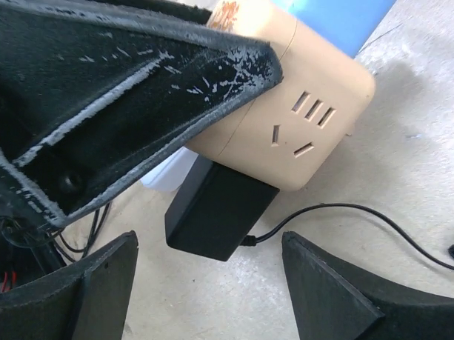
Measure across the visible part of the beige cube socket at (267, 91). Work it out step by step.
Real size ≈ 5.3 cm
Opposite edges: (220, 163), (310, 28)
Size in the image = sqrt((310 - 220)^2 + (163 - 28)^2) = 162 px
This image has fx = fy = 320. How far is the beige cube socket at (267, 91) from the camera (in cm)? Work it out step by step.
Distance = focal length * real size / size in the image = 320 * 5.3 / 162 = 10.5 cm
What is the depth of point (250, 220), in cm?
14.1
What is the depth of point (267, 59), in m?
0.093
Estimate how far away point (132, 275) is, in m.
0.139
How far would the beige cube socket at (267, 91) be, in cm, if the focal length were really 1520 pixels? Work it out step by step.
Distance = focal length * real size / size in the image = 1520 * 5.3 / 162 = 49.7 cm
